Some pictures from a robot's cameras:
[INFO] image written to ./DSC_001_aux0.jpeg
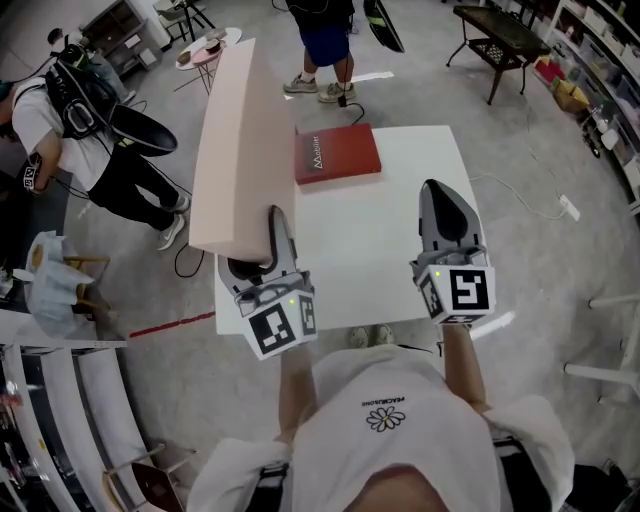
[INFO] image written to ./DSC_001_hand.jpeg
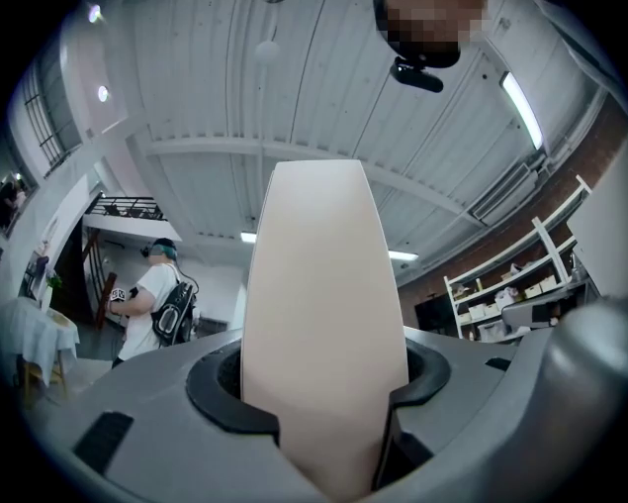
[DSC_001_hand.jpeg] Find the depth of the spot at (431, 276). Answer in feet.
Around 11.0 feet
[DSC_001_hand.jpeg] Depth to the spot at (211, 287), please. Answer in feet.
Around 10.8 feet
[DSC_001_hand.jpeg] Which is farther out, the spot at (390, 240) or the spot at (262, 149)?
The spot at (390, 240)
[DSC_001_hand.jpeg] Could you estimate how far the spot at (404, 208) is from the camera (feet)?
Around 7.1 feet
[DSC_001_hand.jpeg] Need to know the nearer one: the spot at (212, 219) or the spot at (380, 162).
The spot at (380, 162)
